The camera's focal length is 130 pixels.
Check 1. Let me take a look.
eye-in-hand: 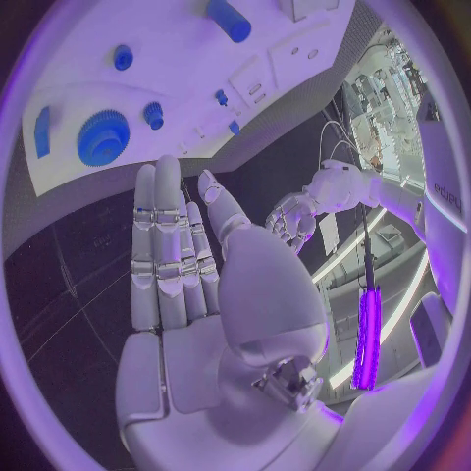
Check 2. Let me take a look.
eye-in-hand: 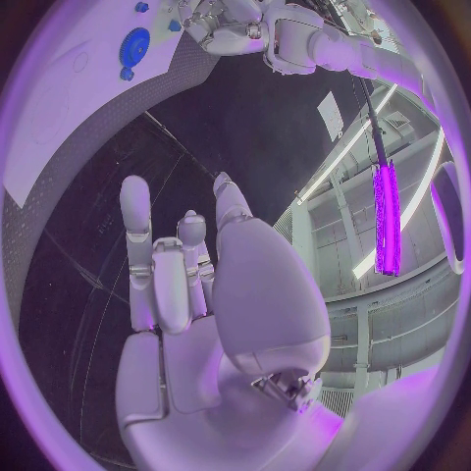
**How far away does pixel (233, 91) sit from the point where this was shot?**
about 69.3 cm

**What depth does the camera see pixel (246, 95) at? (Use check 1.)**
about 17.9 cm

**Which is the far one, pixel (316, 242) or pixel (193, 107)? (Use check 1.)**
pixel (316, 242)

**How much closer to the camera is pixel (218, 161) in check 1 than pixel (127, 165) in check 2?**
14.4 cm

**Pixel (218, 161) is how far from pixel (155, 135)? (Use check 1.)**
about 32.2 cm

